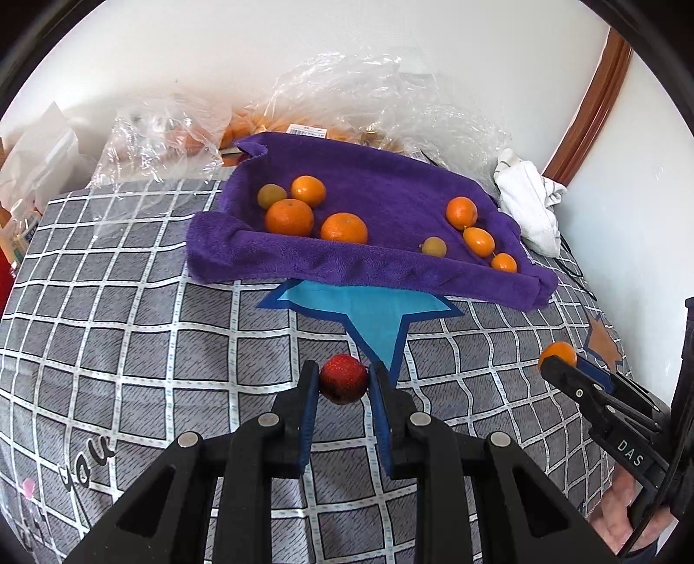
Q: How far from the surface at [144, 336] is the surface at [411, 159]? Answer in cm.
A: About 37.4 centimeters, straight-line.
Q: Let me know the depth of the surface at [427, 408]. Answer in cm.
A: 16.6 centimeters from the camera.
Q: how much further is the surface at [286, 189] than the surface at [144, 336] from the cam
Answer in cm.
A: It's 11.8 centimeters farther away.
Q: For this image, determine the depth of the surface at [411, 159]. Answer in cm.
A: The depth is 33.2 centimeters.
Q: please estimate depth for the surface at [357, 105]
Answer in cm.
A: It's roughly 34.3 centimeters from the lens.
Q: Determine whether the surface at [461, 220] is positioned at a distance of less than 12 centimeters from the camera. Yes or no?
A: no
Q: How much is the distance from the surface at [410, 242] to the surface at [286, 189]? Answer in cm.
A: About 14.4 centimeters.
